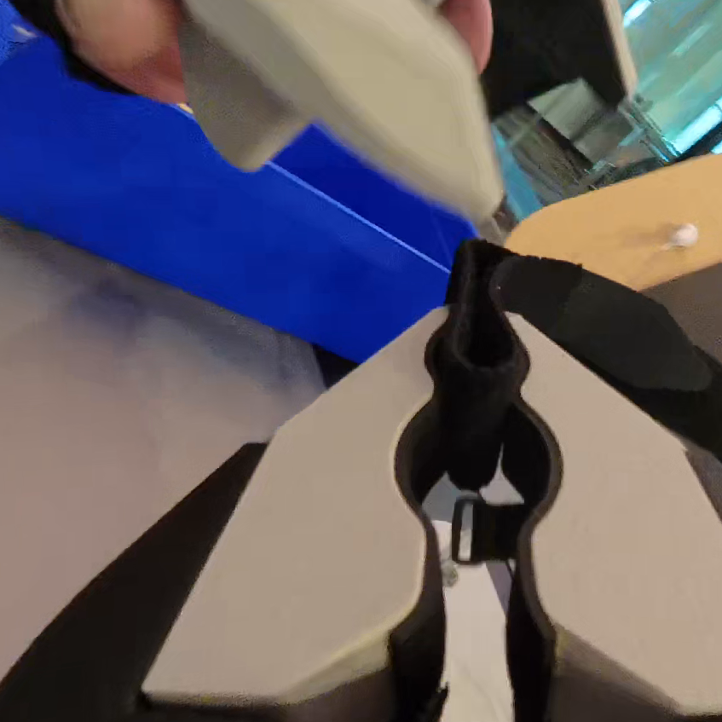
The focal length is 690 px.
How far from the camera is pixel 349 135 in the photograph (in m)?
0.109

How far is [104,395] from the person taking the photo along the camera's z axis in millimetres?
326

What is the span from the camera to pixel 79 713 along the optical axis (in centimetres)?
6.7

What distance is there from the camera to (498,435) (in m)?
0.107

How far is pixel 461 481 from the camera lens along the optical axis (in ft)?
0.367
